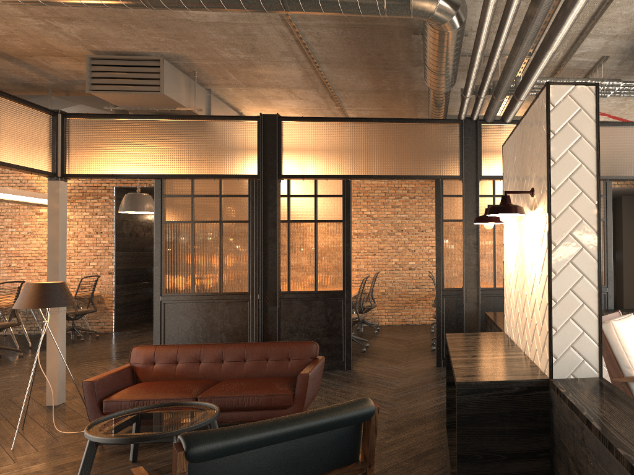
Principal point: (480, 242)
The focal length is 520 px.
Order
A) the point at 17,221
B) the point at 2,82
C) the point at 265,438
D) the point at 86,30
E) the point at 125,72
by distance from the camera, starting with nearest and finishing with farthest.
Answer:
the point at 265,438 → the point at 86,30 → the point at 125,72 → the point at 2,82 → the point at 17,221

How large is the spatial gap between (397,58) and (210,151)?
2.08 meters

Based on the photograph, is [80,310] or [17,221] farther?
[17,221]

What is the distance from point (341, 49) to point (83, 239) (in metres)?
7.94

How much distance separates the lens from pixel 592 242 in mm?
2245

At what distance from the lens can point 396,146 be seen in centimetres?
518

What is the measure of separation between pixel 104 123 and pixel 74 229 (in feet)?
19.2

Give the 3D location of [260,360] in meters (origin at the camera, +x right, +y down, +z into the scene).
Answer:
(-1.83, 0.99, 4.31)

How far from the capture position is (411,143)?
204 inches

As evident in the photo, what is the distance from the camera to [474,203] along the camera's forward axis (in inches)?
206

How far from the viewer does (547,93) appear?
224 centimetres

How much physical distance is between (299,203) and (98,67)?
7.54 feet

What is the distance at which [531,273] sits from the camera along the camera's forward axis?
260cm

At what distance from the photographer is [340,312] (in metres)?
6.11

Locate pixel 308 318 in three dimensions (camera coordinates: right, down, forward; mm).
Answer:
(-2023, 892, 6075)

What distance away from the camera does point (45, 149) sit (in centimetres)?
470

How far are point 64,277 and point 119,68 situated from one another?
2.07 m

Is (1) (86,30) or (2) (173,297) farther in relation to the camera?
(2) (173,297)

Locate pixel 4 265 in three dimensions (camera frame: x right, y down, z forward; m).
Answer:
(-8.47, 0.40, 9.16)

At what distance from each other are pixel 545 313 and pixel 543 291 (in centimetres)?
10

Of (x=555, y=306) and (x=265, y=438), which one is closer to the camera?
(x=265, y=438)

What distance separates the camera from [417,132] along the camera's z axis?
5.20 metres

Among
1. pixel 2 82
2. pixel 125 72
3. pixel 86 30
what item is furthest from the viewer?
pixel 2 82
